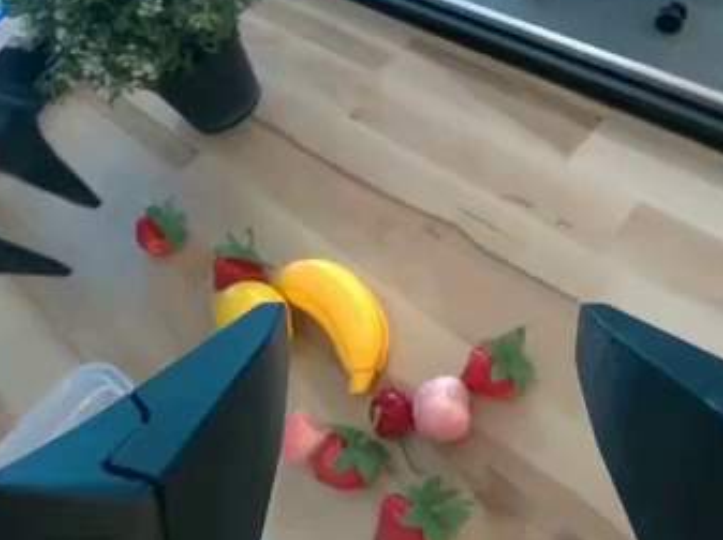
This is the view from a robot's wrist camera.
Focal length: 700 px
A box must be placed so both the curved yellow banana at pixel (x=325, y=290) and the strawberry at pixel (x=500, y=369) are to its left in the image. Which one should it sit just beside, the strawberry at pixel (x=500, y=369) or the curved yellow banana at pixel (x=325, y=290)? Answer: the strawberry
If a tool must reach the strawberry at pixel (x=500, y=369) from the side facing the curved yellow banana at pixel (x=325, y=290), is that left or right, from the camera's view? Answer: left
